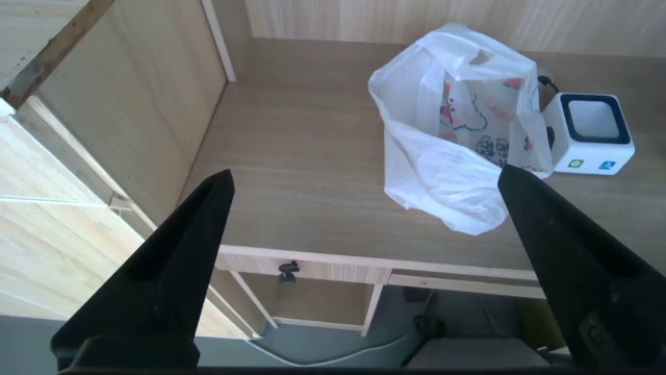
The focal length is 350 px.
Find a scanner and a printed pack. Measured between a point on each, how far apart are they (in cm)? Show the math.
Scanner: at (591, 131), depth ≈ 48.5 cm
Printed pack: at (474, 109), depth ≈ 57.9 cm
Offset across the image ≈ 13.9 cm
Depth offset = 57.9 - 48.5 = 9.4 cm
Distance = √(offset across the image² + depth offset²) = √(13.9² + 9.4²) = 16.8 cm
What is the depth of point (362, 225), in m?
0.466
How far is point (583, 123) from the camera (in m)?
0.492
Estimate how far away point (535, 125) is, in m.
0.491
